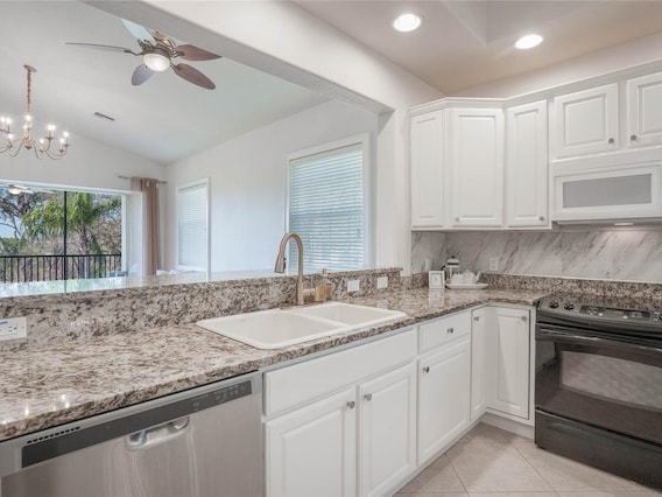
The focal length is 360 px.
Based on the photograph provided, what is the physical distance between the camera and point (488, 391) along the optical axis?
2.46 metres

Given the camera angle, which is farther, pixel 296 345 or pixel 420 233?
pixel 420 233

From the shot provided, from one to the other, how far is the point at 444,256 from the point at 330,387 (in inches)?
88.3

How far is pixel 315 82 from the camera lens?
2206 millimetres

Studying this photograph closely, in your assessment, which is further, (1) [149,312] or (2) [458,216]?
(2) [458,216]

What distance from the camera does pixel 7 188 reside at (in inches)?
225

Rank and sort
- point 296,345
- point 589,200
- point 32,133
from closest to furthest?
point 296,345, point 589,200, point 32,133

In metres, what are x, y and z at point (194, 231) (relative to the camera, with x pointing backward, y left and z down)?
(-6.28, 2.40, -0.29)

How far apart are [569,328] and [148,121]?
5.50m

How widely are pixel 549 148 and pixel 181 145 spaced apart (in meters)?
5.25

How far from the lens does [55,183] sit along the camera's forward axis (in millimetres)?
5831

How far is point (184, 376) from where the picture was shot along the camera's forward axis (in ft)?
3.35

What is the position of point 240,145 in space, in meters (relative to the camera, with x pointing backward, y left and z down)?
(-4.98, 1.25, -1.42)

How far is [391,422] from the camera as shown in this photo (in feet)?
5.56

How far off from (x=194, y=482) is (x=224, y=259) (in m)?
4.52

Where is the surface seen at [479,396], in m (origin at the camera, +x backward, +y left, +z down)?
(-2.39, -0.98, 0.97)

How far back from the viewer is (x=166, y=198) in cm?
709

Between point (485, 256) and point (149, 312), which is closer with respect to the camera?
point (149, 312)

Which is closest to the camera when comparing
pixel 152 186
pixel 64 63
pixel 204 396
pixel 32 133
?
pixel 204 396

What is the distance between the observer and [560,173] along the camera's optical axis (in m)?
2.41

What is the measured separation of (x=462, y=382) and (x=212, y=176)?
472cm

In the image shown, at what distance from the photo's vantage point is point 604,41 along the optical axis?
7.96ft

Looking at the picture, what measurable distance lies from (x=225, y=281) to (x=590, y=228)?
2.49 m
